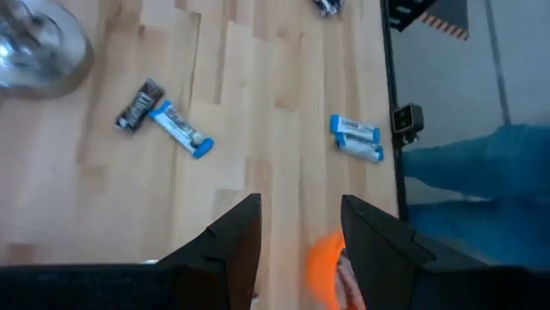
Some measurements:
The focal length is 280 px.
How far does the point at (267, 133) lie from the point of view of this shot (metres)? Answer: 0.441
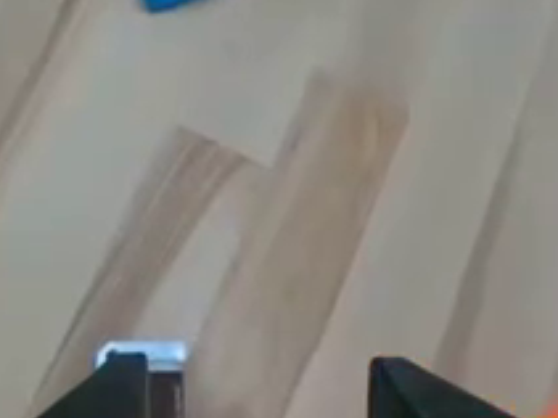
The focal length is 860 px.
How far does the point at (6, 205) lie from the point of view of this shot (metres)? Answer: 0.310
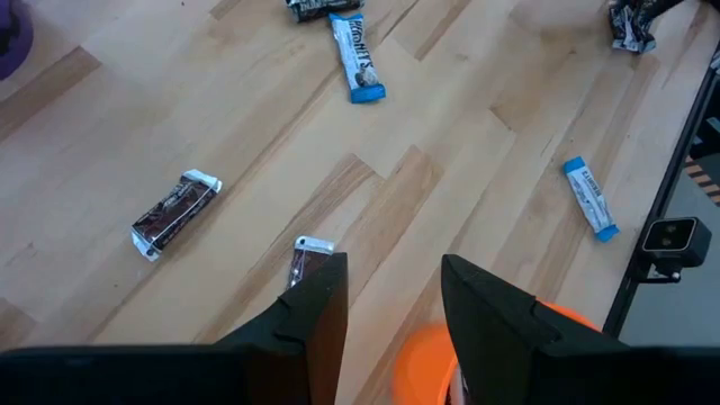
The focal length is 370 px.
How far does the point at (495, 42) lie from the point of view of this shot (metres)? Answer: 0.410
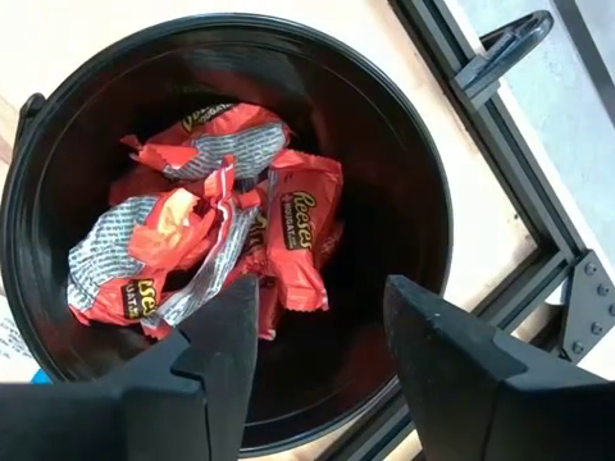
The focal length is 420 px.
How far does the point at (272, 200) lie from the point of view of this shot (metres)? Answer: 0.201
